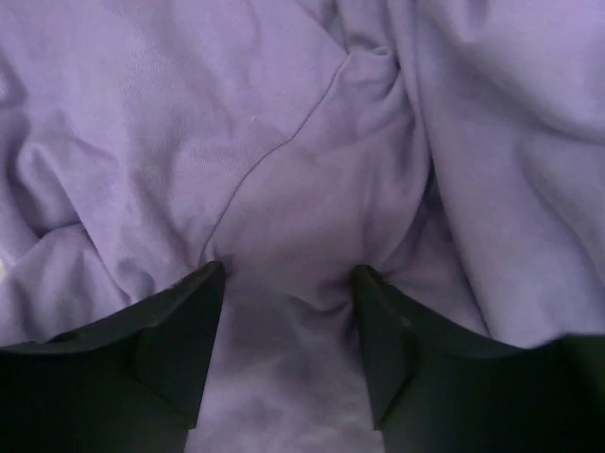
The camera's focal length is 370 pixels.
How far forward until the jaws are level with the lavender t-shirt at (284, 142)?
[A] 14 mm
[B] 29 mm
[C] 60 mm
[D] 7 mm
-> [B] 29 mm
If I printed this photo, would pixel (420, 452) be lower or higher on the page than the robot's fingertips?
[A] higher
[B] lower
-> [B] lower
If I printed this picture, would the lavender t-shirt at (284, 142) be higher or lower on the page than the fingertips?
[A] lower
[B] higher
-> [B] higher
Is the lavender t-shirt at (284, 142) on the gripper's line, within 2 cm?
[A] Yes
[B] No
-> [B] No
